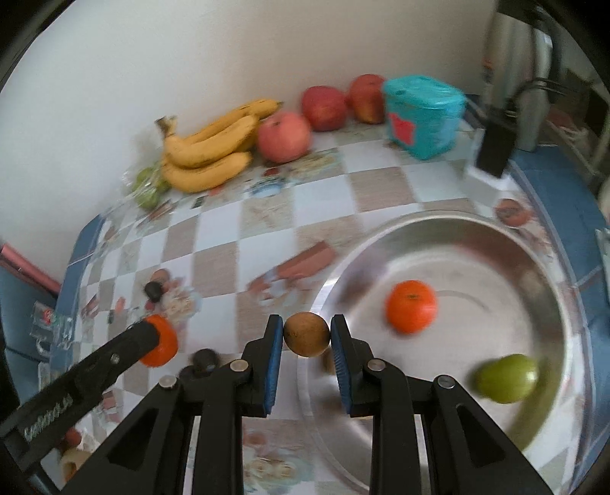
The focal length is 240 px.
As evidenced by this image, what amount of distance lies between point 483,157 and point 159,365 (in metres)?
0.330

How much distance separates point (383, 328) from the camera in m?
0.177

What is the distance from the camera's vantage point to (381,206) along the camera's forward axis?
22.7 centimetres

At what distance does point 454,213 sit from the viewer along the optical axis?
167 mm

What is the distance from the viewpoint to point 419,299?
14.7 cm

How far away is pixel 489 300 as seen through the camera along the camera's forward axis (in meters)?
0.156

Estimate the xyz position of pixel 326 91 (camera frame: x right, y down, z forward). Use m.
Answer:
(0.033, -0.249, 0.273)

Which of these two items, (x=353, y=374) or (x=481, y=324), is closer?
(x=353, y=374)

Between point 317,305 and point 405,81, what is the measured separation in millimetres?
262

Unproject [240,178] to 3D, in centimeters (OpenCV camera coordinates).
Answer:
(-9.1, -12.0, 31.5)

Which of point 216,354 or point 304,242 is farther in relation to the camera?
point 304,242

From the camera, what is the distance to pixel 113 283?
1.017ft

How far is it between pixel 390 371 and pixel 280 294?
0.152 metres

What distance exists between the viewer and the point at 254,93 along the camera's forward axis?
12.63 inches

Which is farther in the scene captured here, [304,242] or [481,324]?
[304,242]

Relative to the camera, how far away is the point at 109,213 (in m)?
0.340

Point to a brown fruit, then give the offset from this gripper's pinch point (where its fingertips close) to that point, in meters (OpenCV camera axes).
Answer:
(306,333), offset (0.000, 0.003, -0.004)

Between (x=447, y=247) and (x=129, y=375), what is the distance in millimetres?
403
